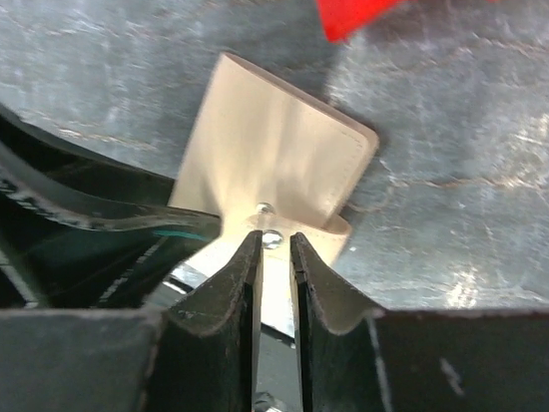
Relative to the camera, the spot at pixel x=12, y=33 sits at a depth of 23.4 cm.
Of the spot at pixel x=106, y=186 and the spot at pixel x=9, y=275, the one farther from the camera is the spot at pixel x=106, y=186.
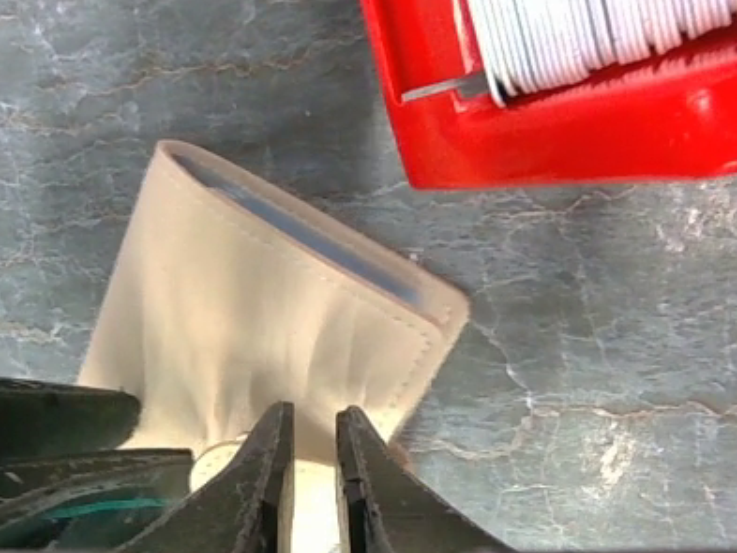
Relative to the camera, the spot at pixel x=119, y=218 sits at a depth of 18.1 cm.
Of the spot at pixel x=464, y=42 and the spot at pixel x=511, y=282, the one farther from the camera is the spot at pixel x=511, y=282.
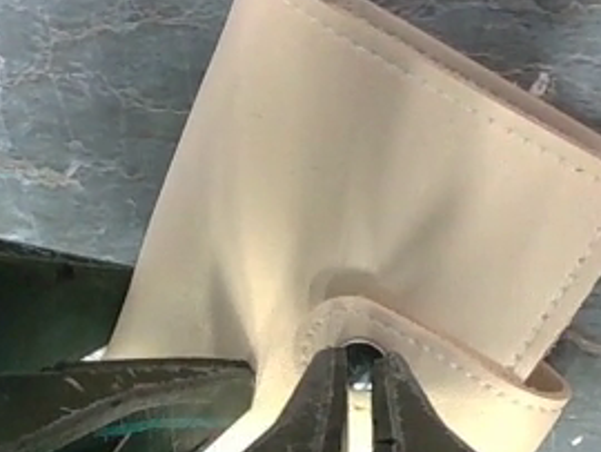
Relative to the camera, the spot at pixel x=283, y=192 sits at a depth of 15.3 cm.
